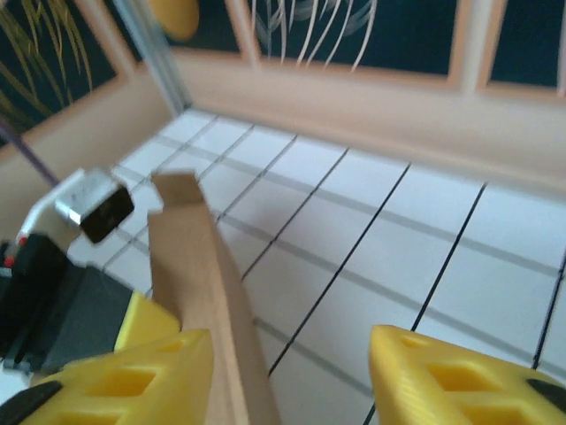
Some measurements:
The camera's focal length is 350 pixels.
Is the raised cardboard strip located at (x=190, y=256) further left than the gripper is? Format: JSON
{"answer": true}
